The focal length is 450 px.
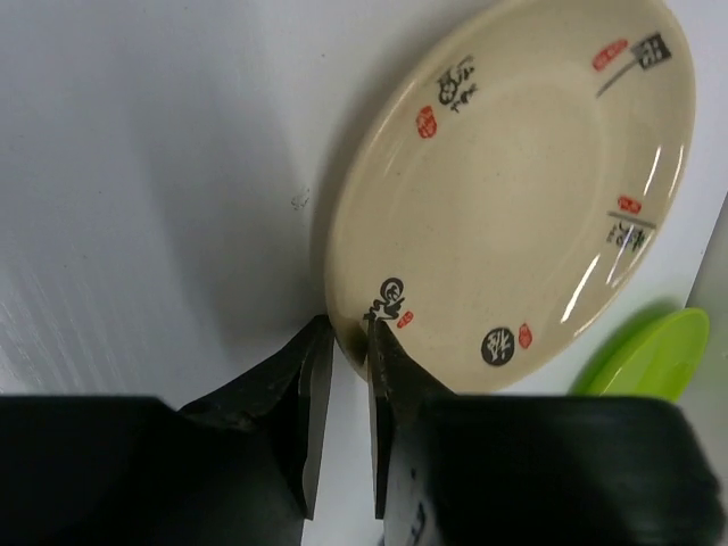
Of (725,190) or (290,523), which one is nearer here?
(290,523)

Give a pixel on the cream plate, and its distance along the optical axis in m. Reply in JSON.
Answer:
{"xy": [511, 193], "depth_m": 0.157}

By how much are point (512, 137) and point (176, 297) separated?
11.4 centimetres

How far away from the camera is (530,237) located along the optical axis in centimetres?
17.2

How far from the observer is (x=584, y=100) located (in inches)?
6.02

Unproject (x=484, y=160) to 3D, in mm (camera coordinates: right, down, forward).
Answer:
(39, -38, 144)

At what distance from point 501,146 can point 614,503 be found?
132 mm

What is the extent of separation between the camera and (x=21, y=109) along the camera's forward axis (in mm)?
87

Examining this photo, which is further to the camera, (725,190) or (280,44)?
(725,190)

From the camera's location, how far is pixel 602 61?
145 millimetres

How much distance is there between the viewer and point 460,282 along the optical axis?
0.163 metres

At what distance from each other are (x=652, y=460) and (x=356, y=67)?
11.4cm

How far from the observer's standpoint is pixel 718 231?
29.6 cm

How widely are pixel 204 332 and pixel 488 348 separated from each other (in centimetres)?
11.2

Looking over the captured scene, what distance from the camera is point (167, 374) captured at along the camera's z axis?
12.8 centimetres

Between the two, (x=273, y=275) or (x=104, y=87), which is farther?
(x=273, y=275)

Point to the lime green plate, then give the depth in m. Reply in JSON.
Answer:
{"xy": [648, 353], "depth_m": 0.304}

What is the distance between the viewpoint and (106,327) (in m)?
0.113

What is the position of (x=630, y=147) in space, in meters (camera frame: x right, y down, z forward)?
(0.105, -0.051, 0.173)
